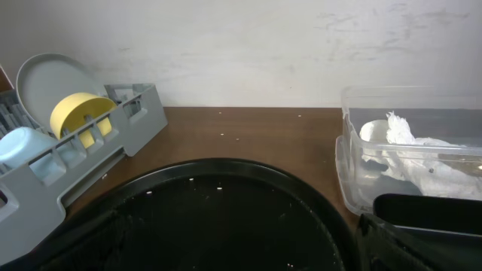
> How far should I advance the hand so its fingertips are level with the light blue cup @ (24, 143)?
0.227 m
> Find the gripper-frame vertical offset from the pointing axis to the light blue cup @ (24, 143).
Down: 0.079 m
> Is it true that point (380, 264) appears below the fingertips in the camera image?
Yes
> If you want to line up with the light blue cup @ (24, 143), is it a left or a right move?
Left
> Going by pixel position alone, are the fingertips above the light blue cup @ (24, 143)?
No
